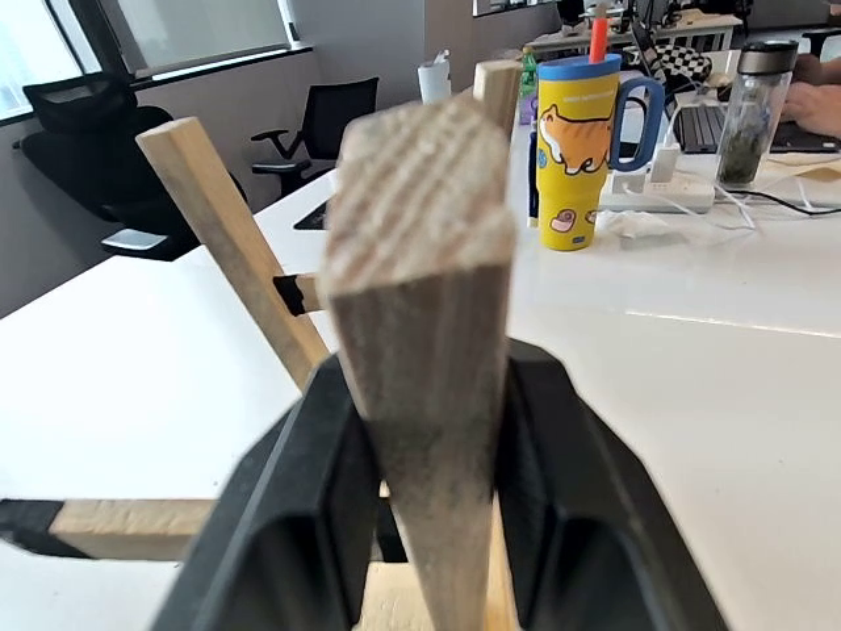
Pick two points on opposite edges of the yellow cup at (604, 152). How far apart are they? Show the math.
Real span ~ 13.4 cm
Opposite edges: (537, 151), (652, 153)
Apparent span = sqrt((652 - 537)**2 + (153 - 151)**2) = 115 px
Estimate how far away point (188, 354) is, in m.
0.469
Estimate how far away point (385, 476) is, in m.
0.073
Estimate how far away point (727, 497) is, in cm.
25.1
